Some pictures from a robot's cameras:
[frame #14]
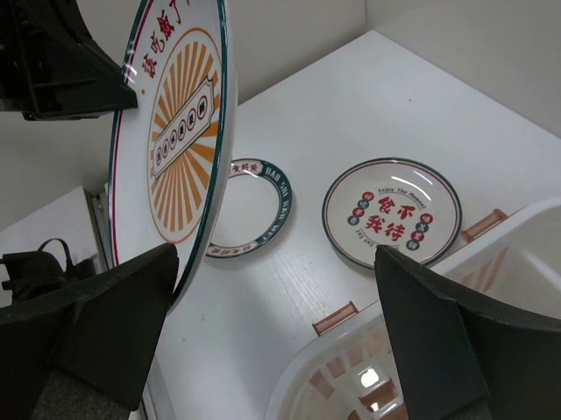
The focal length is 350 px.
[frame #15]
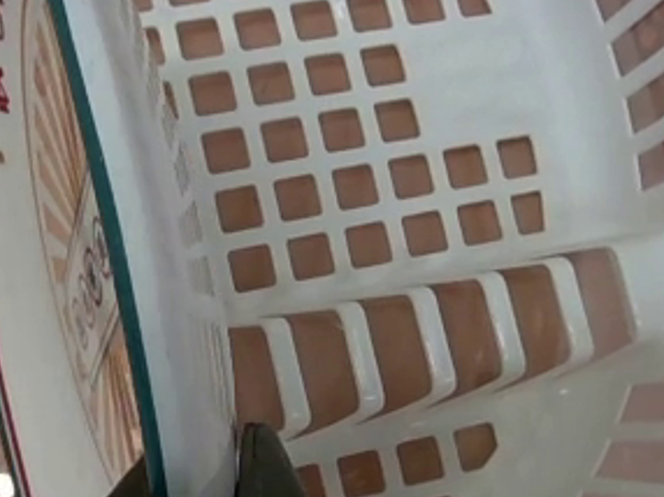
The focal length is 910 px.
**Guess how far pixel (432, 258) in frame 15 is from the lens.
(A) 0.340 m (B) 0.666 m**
(A)

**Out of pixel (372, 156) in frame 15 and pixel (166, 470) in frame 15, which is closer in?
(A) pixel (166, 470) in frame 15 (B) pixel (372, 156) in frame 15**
(A)

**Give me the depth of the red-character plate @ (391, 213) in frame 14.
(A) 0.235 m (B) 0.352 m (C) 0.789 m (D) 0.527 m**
(D)

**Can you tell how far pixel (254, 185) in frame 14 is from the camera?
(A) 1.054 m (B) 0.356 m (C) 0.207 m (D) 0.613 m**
(D)

